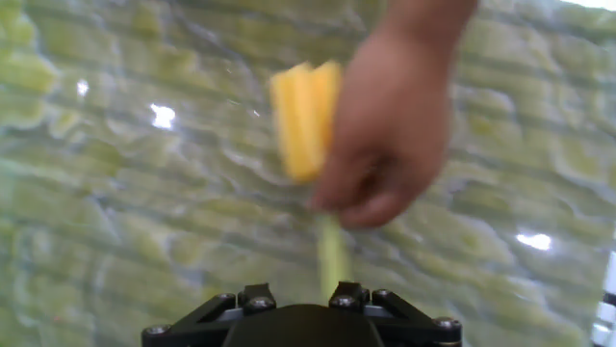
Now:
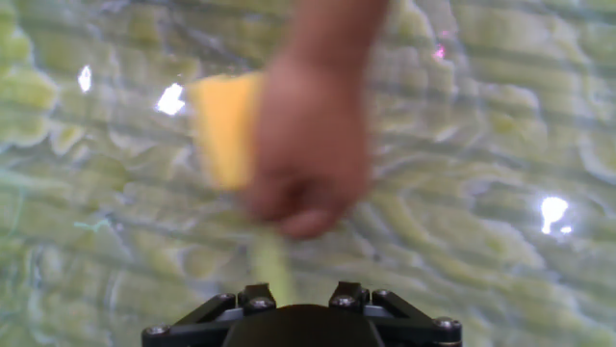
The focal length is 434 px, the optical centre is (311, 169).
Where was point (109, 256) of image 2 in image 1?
[97, 239]
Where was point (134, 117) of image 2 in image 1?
[131, 105]
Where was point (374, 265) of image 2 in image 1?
[355, 257]
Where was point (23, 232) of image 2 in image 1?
[14, 213]
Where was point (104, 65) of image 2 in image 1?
[105, 53]
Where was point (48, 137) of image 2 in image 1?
[46, 121]
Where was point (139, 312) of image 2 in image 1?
[123, 295]
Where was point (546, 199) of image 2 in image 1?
[518, 198]
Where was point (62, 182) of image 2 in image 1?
[56, 165]
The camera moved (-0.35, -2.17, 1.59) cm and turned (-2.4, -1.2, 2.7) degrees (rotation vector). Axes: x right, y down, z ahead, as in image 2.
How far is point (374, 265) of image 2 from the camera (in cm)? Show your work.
Same point in image 1: (355, 257)
Lens distortion: small
With the camera's turn undone = (355, 257) rotated by (2.4, 1.2, -2.7) degrees = (367, 236)
Disparity in y = 236 − 265 = -29 px
Pixels from centre = 236 − 169 = 67 px
Depth = (focal length × move down − pixels from centre × move ahead) ÷ disparity = (434 × (-2.17) − 67 × 1.59) ÷ (-29) = (-941.78 − 106.53) ÷ (-29) = -1048.31 ÷ (-29) = 36.1 cm
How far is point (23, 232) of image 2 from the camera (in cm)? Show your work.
Same point in image 1: (14, 213)
Lens distortion: small
With the camera's turn undone = (14, 213) rotated by (2.4, 1.2, -2.7) degrees = (30, 208)
Disparity in y = 208 − 232 = -24 px
Pixels from centre = 208 − 169 = 39 px
Depth = (focal length × move down − pixels from centre × move ahead) ÷ disparity = (434 × (-2.17) − 39 × 1.59) ÷ (-24) = (-941.78 − 62.01) ÷ (-24) = -1003.79 ÷ (-24) = 41.8 cm
